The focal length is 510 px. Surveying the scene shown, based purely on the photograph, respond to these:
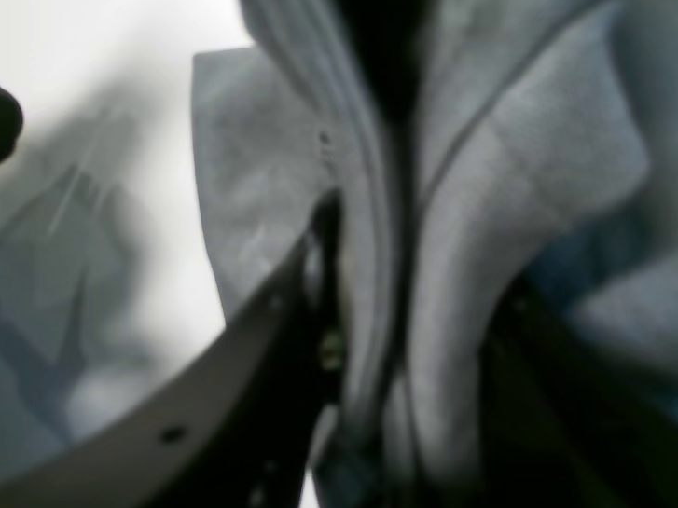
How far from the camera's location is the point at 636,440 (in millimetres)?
54

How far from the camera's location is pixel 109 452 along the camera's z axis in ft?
0.188

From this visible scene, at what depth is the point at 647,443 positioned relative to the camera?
5.3 cm

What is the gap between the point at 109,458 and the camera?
0.056m

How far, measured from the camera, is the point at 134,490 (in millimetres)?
51

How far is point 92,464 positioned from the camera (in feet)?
0.181

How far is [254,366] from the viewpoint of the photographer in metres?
0.072

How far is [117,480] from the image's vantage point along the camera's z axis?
53 mm
